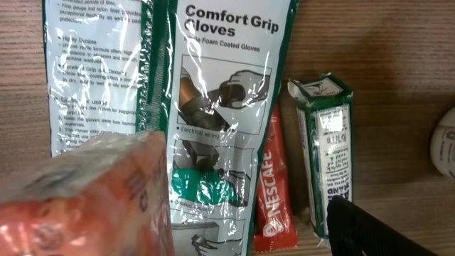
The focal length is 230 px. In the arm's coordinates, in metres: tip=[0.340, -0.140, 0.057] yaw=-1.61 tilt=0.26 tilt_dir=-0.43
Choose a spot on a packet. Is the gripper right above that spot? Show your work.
Packet: at (323, 97)
Where the gripper would land: (218, 166)
Offset right in the image ≈ 0.059 m
Offset up in the image ≈ 0.043 m
Image right, in the arm's axes = (cos(yaw), sin(yaw)) = (cos(-1.61), sin(-1.61)) = (-0.039, -0.999)
Image up, in the arm's axes = (-sin(yaw), cos(yaw)) = (0.999, -0.039)
Move = offset right × image right + offset up × image up = 0.059 × (-0.039, -0.999) + 0.043 × (0.999, -0.039) = (0.041, -0.061) m
New position = tip + move = (0.340, -0.140) + (0.041, -0.061) = (0.381, -0.201) m
Distance to move = √(0.041² + (-0.061)²) = 0.073 m
Lined up (within 0.02 m)? 0.073 ≥ 0.02, so no
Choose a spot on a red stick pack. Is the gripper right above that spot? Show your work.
Red stick pack: at (277, 237)
Where the gripper would land: (218, 166)
Offset right in the image ≈ 0.042 m
Offset up in the image ≈ -0.057 m
Image right, in the arm's axes = (cos(yaw), sin(yaw)) = (cos(-1.61), sin(-1.61)) = (-0.039, -0.999)
Image up, in the arm's axes = (-sin(yaw), cos(yaw)) = (0.999, -0.039)
Move = offset right × image right + offset up × image up = 0.042 × (-0.039, -0.999) + (-0.057) × (0.999, -0.039) = (-0.059, -0.040) m
New position = tip + move = (0.340, -0.140) + (-0.059, -0.040) = (0.281, -0.180) m
Distance to move = √((-0.059)² + (-0.040)²) = 0.071 m
Lined up (within 0.02 m)? 0.071 ≥ 0.02, so no
